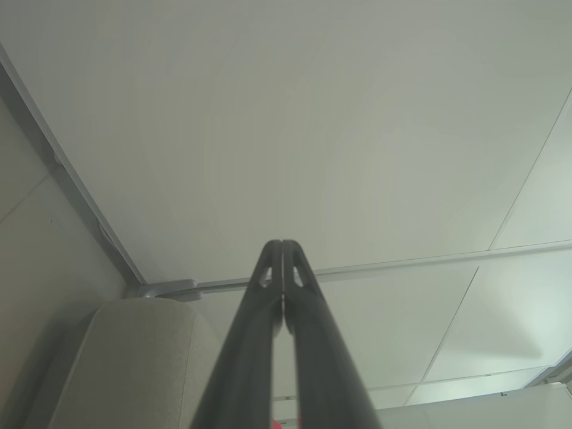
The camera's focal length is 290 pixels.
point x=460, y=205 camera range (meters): 0.755
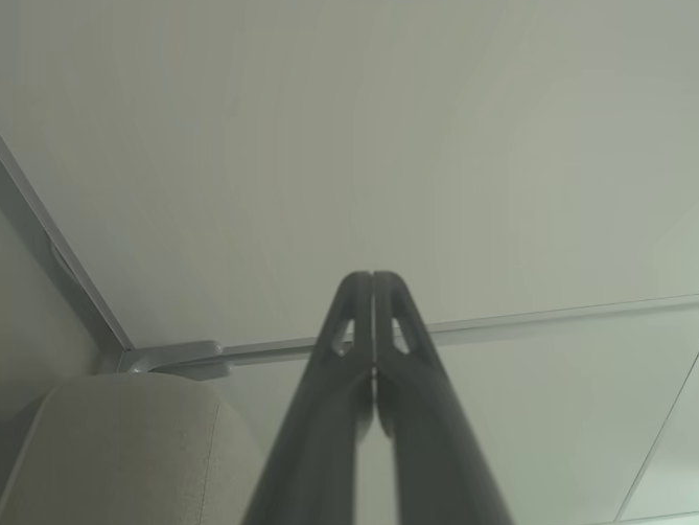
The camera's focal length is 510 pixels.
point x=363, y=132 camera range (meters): 0.642
